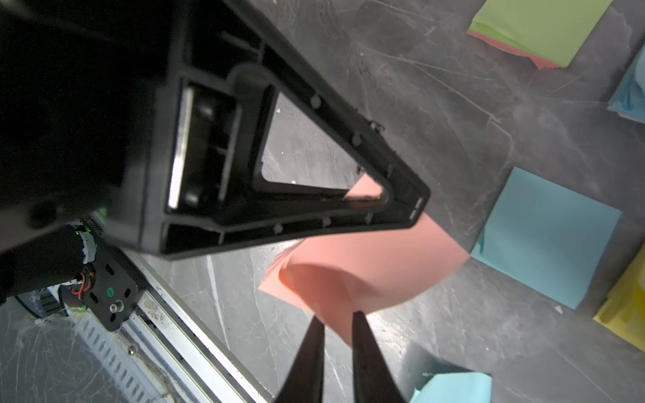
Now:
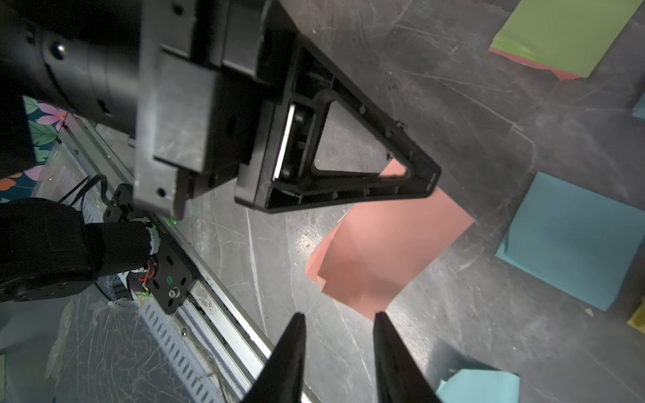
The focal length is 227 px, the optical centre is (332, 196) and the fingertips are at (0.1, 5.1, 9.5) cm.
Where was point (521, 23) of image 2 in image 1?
[502, 3]
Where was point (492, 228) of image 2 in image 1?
[468, 226]
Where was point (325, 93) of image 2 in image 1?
[251, 71]
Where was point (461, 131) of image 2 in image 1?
[437, 122]
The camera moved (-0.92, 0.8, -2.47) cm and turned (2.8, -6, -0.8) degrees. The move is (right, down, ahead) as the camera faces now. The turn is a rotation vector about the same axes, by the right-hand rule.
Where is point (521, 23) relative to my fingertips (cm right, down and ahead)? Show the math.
In image 1: (502, 3)
Lens distortion: small
With the camera's turn undone = (502, 3) rotated by (-2.8, 6, 0.8) degrees = (537, 8)
Parallax in x = 537 - 521 = 16 px
Pixels from centre = 537 - 332 = 205 px
Depth = (focal length * move right - pixels from centre * move ahead) / parallax = (227 * (-0.92) - 205 * (-2.47)) / 16 = (-208.84 - (-506.35)) / 16 = 297.51 / 16 = 18.6 cm
Right of the camera ~ 15.6 cm
Down from the camera ~ -13.4 cm
Offset = (right, down, depth) - fingertips = (15.6, -13.4, 18.6) - (0.1, 5.1, 9.5) = (15.5, -18.5, 9.1) cm
Between the fingers? no
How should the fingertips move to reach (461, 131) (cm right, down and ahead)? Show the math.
In image 1: (437, 122)
Lens distortion: small
With the camera's turn undone = (437, 122) rotated by (-2.8, 6, 0.8) degrees = (467, 132)
Parallax in x = 467 - 461 = 6 px, too small to triangulate
Estimated depth ~ 21.1 cm
Right of the camera ~ 12.0 cm
Down from the camera ~ -5.6 cm
Offset = (right, down, depth) - fingertips = (12.0, -5.6, 21.1) - (0.1, 5.1, 9.5) = (11.9, -10.7, 11.6) cm
Between the fingers? no
